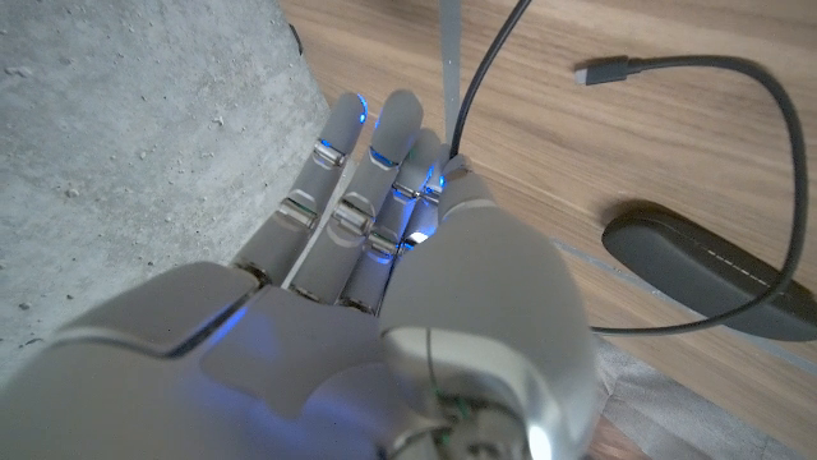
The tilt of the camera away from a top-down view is 75°.
